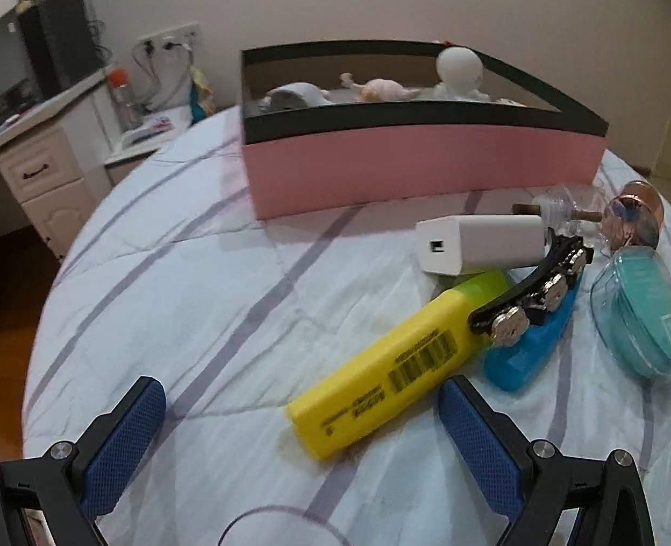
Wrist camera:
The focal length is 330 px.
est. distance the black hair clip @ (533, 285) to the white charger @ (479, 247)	1 inch
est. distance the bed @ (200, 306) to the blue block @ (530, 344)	5 inches
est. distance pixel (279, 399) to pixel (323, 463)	1 inch
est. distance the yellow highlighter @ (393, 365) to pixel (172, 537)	4 inches
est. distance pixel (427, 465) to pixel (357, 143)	6 inches
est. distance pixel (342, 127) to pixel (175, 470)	6 inches
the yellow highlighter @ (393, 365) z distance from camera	4 inches
